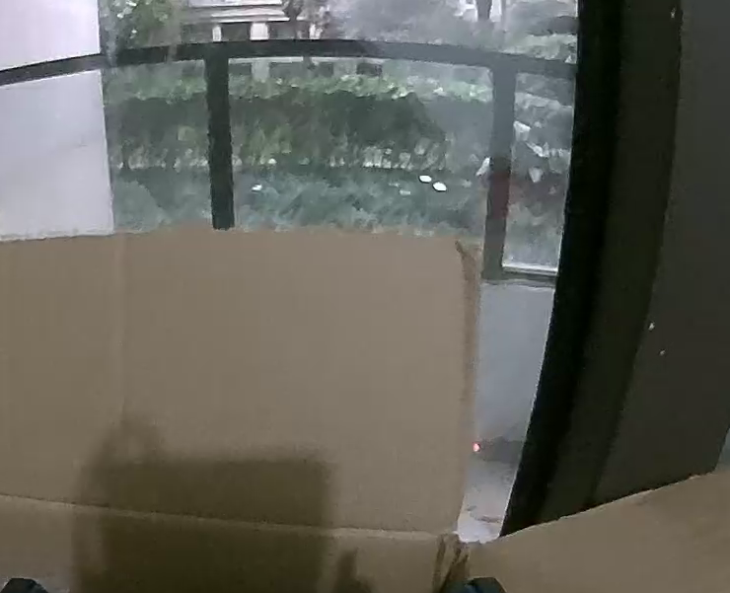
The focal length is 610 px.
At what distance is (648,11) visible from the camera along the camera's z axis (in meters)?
0.176

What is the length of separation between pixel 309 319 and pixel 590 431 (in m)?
0.120

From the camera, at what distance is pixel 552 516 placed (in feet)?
0.830

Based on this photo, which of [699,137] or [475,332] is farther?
[475,332]

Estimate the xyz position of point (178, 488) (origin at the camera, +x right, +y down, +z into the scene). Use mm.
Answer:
(-73, 75, 222)

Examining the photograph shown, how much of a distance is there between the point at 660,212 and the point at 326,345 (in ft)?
0.428

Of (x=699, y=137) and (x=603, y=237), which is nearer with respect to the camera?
(x=699, y=137)

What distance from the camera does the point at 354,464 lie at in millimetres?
223

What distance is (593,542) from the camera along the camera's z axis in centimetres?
18.9

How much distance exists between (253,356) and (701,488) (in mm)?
176

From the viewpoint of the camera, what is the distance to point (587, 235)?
23.1cm

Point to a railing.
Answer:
(319, 48)

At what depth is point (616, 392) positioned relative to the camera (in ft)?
0.702

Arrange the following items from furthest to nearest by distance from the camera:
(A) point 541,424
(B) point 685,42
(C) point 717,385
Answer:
(A) point 541,424 → (C) point 717,385 → (B) point 685,42

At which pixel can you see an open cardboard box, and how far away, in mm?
(182, 364), 223 mm

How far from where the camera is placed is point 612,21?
0.201 metres

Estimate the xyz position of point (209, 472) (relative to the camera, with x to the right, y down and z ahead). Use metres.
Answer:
(-0.060, 0.067, 0.222)

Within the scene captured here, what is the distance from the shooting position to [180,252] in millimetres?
227

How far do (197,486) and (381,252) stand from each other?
0.115 meters
